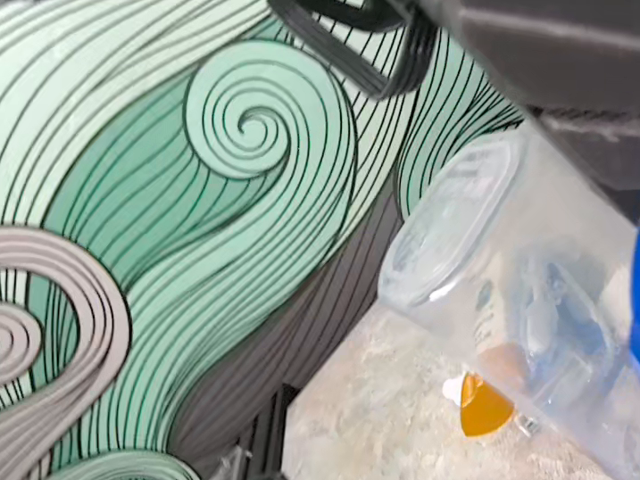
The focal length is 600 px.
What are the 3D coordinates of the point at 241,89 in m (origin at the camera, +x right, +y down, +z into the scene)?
(-0.066, -0.132, 0.596)

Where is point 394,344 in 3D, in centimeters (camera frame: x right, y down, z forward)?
(6.5, 8.0, 51.2)

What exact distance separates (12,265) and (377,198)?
1.071 feet

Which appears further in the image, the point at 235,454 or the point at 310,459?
the point at 235,454

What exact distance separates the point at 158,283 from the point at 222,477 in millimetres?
195

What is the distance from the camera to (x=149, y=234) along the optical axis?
25.40 inches

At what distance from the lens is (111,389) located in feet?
2.31

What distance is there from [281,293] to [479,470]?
365 millimetres

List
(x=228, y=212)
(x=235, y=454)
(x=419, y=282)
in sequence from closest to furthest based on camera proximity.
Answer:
1. (x=419, y=282)
2. (x=228, y=212)
3. (x=235, y=454)

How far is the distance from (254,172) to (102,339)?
0.21 meters

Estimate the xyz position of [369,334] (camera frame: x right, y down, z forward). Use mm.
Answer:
(51, 78, 568)

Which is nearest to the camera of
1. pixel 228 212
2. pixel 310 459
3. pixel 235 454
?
pixel 310 459

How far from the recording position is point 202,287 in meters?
0.67

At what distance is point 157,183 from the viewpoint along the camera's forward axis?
628 millimetres

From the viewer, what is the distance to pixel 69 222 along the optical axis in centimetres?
64.1

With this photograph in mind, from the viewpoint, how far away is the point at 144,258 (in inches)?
25.75

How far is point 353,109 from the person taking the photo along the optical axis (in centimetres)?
60.1

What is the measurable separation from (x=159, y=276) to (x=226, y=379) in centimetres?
12.5

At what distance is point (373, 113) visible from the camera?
602mm

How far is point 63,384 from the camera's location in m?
0.70

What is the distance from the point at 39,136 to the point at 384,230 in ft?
1.02

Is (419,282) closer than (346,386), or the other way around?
(419,282)
